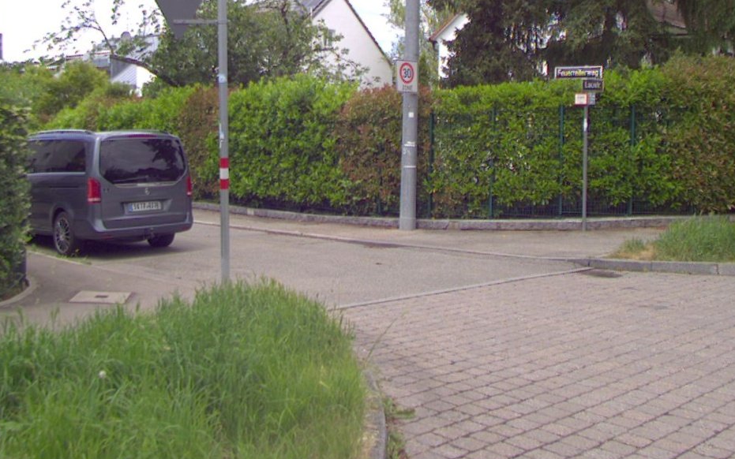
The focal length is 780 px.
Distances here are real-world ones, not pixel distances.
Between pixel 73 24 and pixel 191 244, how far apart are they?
474 inches

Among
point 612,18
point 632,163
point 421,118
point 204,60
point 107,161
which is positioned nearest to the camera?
point 107,161

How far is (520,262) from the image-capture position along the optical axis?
444 inches

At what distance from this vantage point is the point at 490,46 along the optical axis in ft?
54.4

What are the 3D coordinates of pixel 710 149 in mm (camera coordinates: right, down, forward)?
(6008, -1394, 14457)

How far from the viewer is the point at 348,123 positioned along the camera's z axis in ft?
53.5

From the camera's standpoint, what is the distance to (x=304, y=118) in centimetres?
1723

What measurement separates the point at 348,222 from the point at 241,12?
10979mm

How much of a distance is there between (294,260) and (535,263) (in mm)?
3313

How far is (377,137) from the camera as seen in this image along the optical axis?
619 inches

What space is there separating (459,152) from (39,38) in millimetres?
14517

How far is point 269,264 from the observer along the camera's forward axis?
10631 mm

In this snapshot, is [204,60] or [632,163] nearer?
[632,163]

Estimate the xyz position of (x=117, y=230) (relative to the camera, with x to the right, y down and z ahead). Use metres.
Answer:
(-3.69, 0.03, 11.31)

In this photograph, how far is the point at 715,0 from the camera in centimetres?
1533

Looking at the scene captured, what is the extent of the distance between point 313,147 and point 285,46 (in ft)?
22.8

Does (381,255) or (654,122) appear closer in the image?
(381,255)

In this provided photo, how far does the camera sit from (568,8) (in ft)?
59.2

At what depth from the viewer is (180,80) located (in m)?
23.1

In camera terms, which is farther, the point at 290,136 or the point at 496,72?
the point at 290,136

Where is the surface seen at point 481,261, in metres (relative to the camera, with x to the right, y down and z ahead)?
(1.59, 0.41, 11.51)

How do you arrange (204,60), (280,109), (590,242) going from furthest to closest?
1. (204,60)
2. (280,109)
3. (590,242)

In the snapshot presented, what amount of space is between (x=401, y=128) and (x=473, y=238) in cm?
307
